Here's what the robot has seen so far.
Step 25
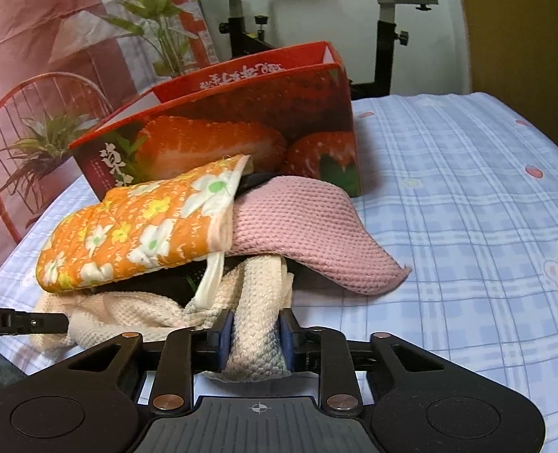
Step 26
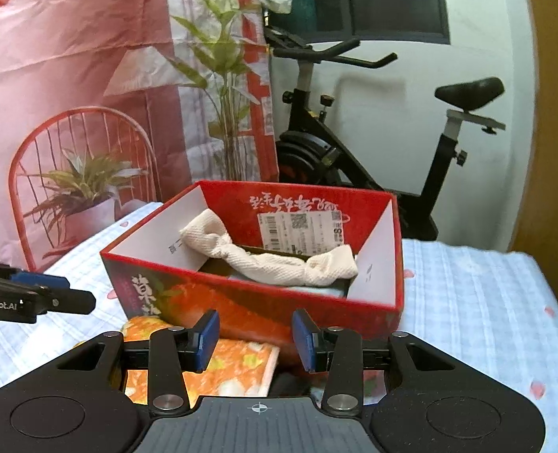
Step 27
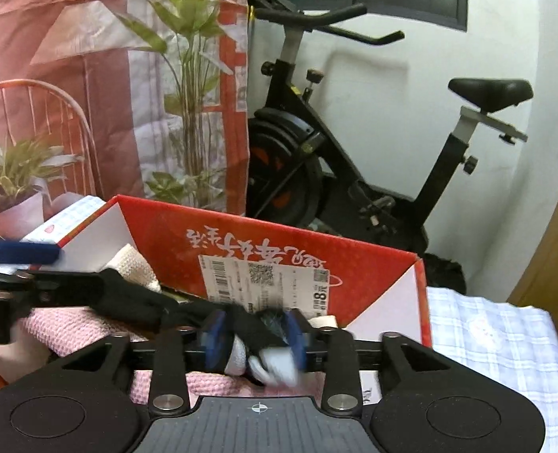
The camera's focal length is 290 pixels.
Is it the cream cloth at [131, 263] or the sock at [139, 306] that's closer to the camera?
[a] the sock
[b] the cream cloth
a
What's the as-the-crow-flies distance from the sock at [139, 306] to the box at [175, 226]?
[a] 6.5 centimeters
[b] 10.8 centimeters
b
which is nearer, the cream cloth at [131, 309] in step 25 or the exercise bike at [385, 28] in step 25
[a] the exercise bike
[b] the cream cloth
b
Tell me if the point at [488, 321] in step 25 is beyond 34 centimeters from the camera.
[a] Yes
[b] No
b
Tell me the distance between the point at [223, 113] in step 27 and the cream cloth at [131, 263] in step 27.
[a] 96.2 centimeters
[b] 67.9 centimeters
b
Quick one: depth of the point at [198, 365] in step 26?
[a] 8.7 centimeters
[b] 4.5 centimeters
a
